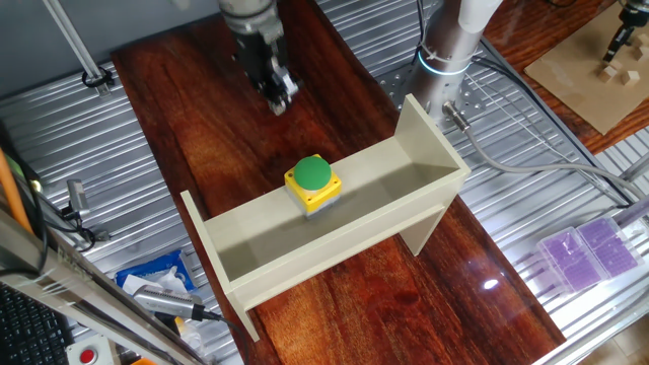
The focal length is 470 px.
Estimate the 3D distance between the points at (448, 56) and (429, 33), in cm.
6.5
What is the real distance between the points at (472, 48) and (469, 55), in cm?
2.1
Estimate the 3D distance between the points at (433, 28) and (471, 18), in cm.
10.0
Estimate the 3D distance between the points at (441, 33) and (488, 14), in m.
0.098
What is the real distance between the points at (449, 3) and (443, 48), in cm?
11.0
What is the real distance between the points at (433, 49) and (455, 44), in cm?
5.4
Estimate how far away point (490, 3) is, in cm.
90.6
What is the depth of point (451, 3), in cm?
91.7
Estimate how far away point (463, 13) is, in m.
0.910
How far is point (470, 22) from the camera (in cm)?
93.5
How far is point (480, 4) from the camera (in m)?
0.888
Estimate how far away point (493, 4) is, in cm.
91.6
